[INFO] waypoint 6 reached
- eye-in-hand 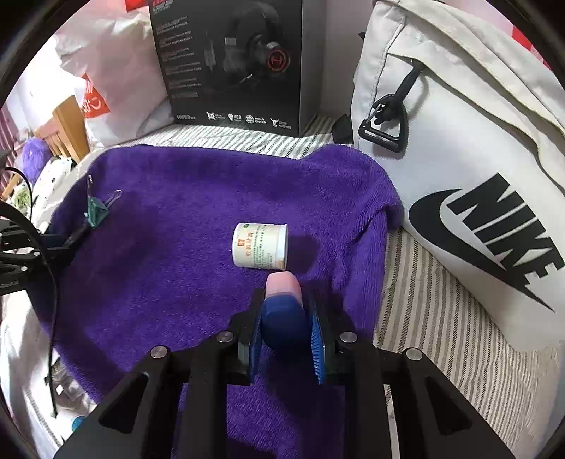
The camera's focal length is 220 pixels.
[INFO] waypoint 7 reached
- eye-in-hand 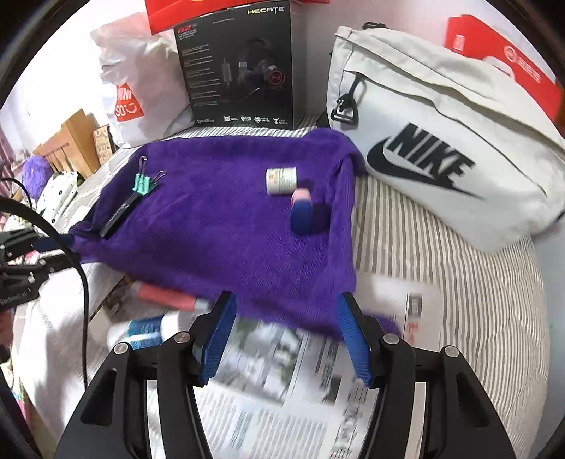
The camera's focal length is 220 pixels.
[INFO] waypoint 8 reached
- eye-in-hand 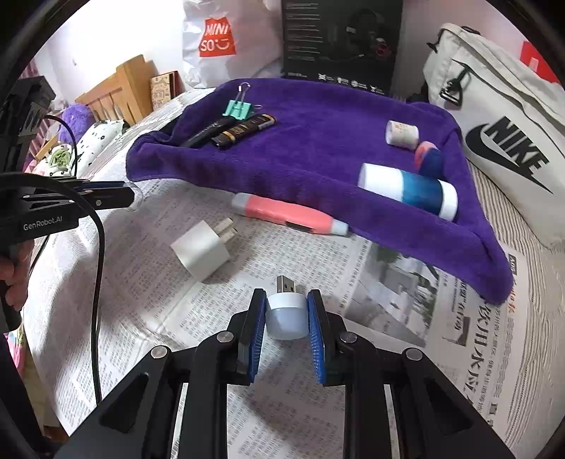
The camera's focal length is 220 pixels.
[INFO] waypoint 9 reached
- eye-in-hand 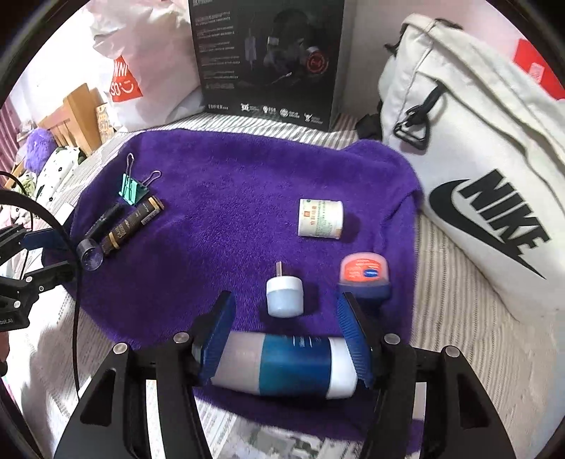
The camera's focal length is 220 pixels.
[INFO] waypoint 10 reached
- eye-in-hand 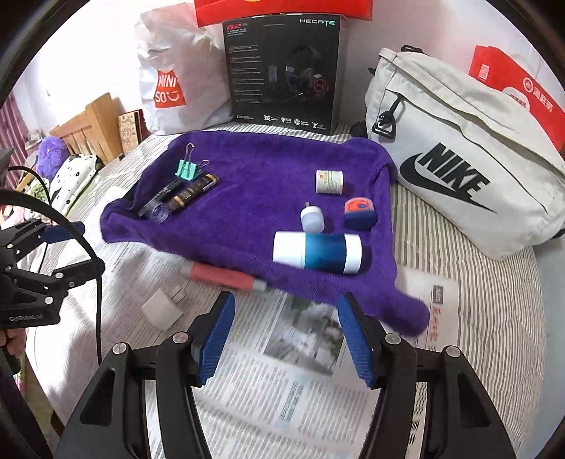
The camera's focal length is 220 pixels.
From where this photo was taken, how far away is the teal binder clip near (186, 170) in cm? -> 29.1 cm
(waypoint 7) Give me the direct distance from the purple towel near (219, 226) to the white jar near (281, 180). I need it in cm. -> 8.1 cm
